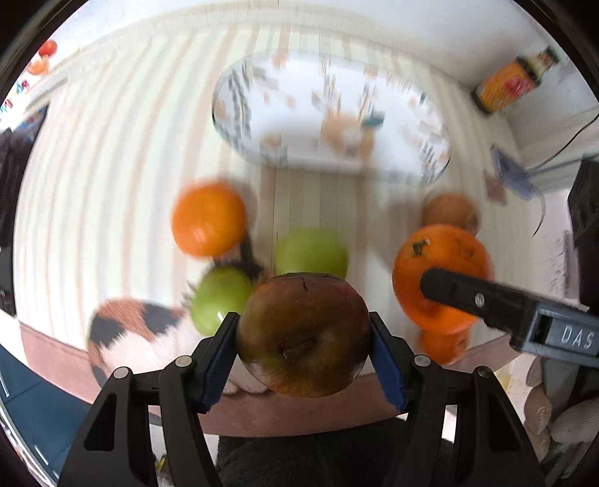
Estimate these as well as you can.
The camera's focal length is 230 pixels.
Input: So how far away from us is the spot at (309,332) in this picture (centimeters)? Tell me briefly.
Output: Measured from the camera, the spot at (309,332) is 8.3 centimeters away.
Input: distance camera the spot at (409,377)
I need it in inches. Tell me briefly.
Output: The spot at (409,377) sits 2.5 inches from the camera.
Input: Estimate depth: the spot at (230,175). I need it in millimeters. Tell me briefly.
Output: From where the picture was taken, the spot at (230,175) is about 203 millimeters away.
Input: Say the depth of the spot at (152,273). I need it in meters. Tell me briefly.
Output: The camera is separated from the spot at (152,273) by 0.188 meters.
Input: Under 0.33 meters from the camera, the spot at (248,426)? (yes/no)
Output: yes
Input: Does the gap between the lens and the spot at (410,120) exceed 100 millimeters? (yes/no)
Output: yes
